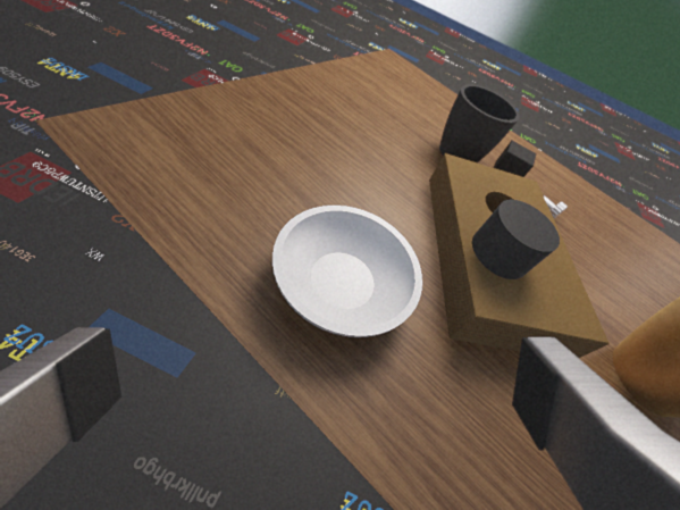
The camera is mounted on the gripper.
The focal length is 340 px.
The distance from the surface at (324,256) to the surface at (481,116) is 0.187m.
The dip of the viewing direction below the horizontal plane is 51°.
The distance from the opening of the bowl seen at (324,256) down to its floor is 0.019m.
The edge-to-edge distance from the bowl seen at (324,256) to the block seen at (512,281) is 0.027m.
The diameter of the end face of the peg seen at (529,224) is 0.041m.
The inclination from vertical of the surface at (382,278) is 61°.
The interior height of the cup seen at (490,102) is 0.050m.
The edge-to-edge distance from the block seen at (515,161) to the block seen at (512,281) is 0.029m.
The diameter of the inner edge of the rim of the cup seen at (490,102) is 0.053m.
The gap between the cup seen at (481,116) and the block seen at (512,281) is 0.028m.
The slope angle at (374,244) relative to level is 38°.
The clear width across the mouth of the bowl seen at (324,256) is 0.079m.
